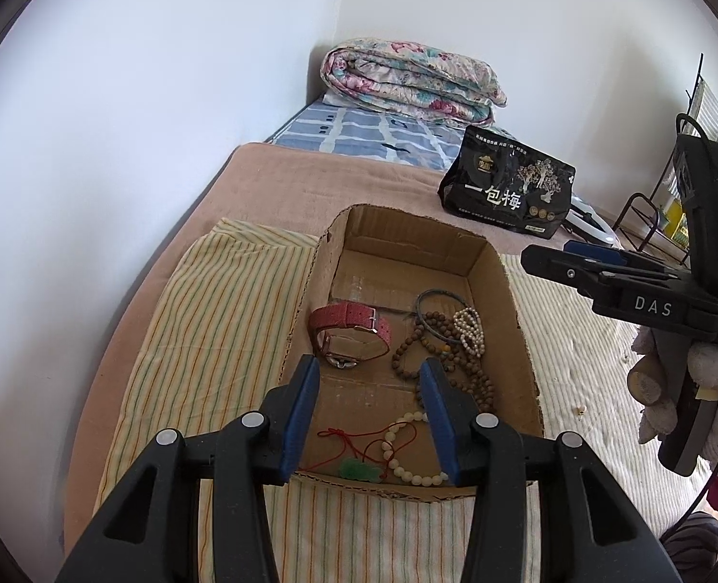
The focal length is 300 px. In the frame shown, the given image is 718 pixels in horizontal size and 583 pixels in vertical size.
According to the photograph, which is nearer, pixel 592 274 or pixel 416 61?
pixel 592 274

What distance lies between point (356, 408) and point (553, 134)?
199.7 cm

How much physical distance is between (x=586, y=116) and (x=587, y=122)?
0.152ft

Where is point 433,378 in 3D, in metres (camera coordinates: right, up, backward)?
(0.026, -0.030, -0.097)

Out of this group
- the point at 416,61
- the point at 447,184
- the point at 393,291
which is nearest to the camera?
the point at 393,291

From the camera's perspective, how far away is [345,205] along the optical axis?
0.427 m

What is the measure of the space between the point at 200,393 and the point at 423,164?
62.6 centimetres

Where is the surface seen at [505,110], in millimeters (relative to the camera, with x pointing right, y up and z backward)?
(842, 1051, -1327)

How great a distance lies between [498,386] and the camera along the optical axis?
224 millimetres

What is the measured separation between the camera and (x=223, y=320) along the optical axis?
0.252 meters

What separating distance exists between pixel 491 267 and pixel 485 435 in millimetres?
256

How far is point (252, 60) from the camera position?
0.426m

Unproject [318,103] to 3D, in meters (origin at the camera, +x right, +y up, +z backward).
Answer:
(-0.164, 0.745, -0.998)

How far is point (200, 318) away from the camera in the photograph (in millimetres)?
248

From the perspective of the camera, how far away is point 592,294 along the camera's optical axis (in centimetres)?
11.9

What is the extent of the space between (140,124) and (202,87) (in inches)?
5.80

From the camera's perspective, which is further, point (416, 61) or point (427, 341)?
point (416, 61)

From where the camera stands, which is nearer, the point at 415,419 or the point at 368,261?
the point at 415,419

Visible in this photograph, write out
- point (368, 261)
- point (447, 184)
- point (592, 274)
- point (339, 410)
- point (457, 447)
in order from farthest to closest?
point (447, 184)
point (368, 261)
point (339, 410)
point (592, 274)
point (457, 447)

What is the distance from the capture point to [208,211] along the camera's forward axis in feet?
1.201

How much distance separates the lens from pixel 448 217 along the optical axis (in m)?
0.452

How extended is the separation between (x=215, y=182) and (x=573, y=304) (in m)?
0.586

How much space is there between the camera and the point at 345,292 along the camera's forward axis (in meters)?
0.292
